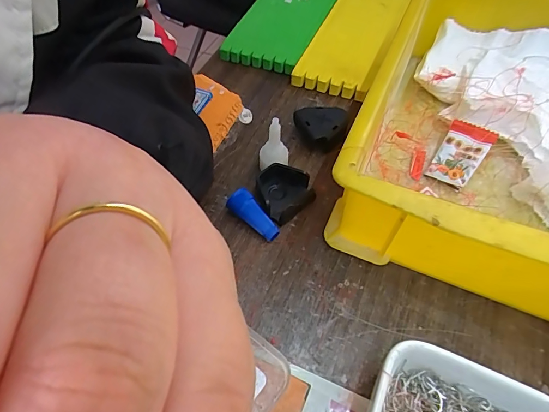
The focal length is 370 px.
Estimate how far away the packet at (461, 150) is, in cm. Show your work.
Edges: (477, 126), (445, 183)
True span ≈ 4.6 cm
Span in pixels = √((477 − 445)² + (183 − 126)²) = 65 px
Depth = focal length × true span ÷ span in pixels = 370 × 4.6 ÷ 65 = 26.2 cm
